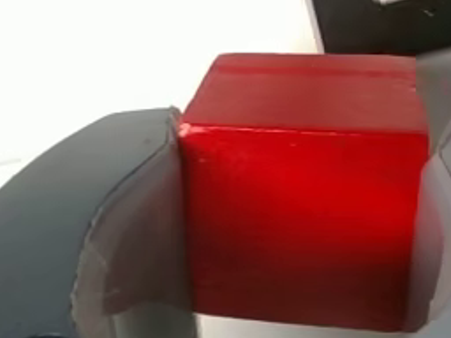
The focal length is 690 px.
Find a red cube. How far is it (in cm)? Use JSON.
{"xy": [305, 148], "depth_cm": 11.0}
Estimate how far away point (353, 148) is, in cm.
10.8
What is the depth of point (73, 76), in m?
0.23
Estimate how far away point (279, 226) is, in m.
0.12
